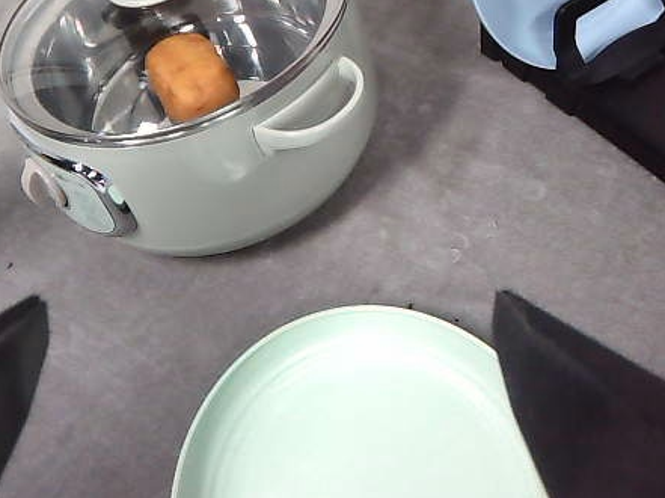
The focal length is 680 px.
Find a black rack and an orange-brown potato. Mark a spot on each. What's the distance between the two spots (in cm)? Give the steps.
Black rack: at (658, 92), depth ≈ 47.1 cm
Orange-brown potato: at (192, 79), depth ≈ 46.1 cm
Gap across the image ≈ 31.9 cm
Depth gap = 47.1 − 46.1 = 1.0 cm
Straight-line distance = √(gap across the image² + depth gap²) = √(31.9² + 1.0²) = 31.9 cm
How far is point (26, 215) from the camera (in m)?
0.549
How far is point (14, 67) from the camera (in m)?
0.459
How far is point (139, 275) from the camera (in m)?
0.484
